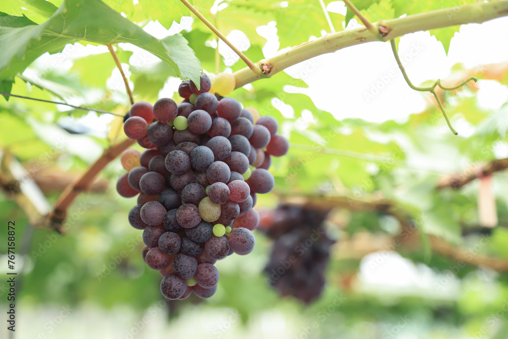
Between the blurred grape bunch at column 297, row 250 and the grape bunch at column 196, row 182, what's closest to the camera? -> grape bunch
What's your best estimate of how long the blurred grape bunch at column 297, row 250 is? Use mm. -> 169
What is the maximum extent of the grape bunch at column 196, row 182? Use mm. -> 170
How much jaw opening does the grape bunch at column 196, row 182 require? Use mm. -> 113
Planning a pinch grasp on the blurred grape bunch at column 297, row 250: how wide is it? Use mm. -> 111
